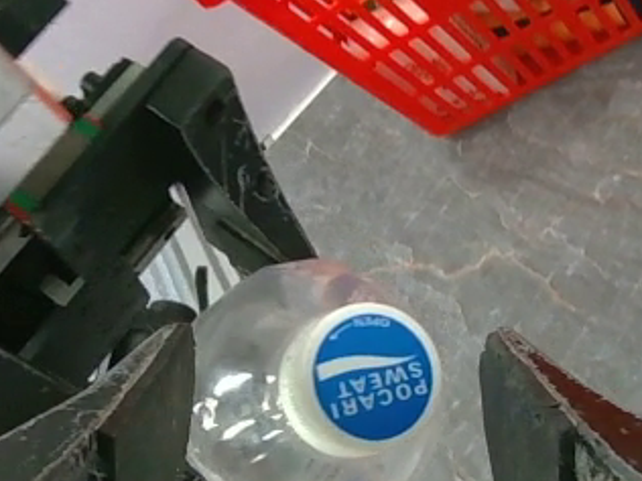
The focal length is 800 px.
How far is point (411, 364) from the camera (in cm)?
15.5
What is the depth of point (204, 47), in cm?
74.1
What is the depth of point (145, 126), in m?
0.20
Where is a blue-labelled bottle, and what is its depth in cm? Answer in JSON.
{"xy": [317, 400], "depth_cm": 14.9}
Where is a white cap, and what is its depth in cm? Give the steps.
Position in the image: (358, 370)
Endpoints: (287, 416), (432, 343)
Size in the image = √((432 - 287)² + (416 - 343)²) = 162 px
Physical size ≈ 3.2 cm
Depth = focal length × physical size / size in the image = 800 × 3.2 / 162 = 15.8 cm
